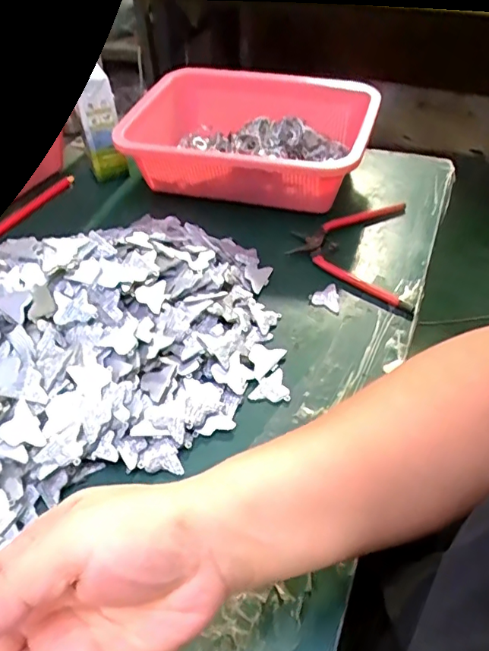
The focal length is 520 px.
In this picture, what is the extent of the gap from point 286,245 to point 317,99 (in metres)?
0.21

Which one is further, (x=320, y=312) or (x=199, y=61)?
(x=199, y=61)

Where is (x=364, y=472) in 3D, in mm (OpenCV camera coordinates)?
(57, 69, 245)

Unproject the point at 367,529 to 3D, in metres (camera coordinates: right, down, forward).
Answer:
(0.058, 0.096, 0.244)

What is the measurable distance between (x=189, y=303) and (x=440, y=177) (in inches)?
13.54

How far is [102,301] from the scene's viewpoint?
0.42 metres

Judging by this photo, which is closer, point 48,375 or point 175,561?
point 175,561

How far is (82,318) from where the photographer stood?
0.41 metres

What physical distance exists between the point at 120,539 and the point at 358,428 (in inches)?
4.91

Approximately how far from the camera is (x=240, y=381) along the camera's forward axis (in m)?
0.40

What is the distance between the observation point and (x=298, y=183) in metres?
0.51

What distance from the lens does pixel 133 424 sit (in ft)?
1.20

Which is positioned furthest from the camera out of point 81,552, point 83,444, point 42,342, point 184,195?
point 184,195

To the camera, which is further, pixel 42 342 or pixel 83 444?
pixel 42 342

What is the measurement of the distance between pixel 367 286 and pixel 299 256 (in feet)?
0.24

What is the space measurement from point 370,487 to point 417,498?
26 mm

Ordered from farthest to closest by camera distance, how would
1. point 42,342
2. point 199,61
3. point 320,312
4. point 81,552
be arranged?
1. point 199,61
2. point 320,312
3. point 42,342
4. point 81,552

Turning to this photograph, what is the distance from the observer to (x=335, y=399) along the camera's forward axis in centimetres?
39.3

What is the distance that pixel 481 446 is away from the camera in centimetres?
25.5

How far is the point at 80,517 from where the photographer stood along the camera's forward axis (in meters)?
0.20

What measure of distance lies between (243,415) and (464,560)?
20.3 cm

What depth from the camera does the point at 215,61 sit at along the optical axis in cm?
173.5

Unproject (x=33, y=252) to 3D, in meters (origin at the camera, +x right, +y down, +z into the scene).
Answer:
(-0.176, -0.061, 0.433)
